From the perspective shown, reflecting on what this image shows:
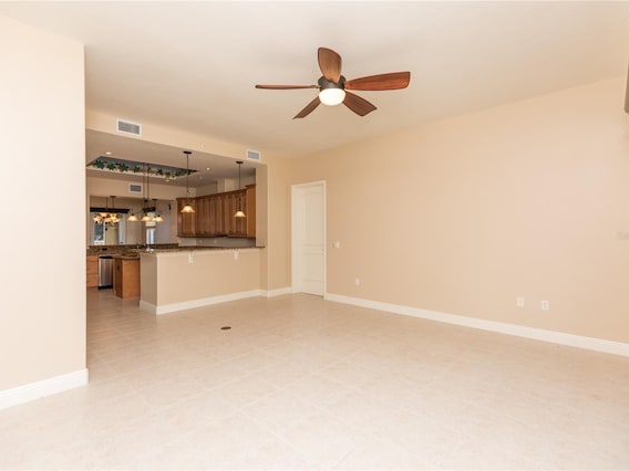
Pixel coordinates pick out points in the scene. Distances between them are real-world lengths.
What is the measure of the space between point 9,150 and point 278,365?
2.82 meters

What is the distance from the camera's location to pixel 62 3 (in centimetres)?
218

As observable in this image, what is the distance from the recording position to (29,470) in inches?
66.7

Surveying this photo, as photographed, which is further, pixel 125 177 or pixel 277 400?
pixel 125 177

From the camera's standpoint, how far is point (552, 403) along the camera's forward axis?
2488mm

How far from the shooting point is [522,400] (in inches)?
99.0

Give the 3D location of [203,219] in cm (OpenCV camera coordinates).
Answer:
(-308, -44, 875)

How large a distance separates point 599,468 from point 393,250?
11.8ft

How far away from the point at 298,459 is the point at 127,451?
1.01m

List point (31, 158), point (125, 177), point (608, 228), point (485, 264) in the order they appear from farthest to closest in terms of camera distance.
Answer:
1. point (125, 177)
2. point (485, 264)
3. point (608, 228)
4. point (31, 158)

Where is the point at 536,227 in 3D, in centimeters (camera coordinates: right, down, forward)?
(264, -10, 395)

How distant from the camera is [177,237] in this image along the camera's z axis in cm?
983

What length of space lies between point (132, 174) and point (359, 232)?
5822 millimetres

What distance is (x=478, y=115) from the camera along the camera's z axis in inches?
172

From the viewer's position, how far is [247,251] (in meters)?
6.44

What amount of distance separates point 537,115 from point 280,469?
446 centimetres

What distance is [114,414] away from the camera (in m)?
2.25

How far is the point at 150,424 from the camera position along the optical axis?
2.13 m

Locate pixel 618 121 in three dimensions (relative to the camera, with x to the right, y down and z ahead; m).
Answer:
(3.15, -1.19, 3.48)

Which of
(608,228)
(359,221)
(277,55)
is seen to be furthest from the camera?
(359,221)

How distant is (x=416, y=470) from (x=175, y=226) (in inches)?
383

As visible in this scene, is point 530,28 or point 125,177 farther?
point 125,177

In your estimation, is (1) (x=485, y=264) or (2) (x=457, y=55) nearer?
(2) (x=457, y=55)
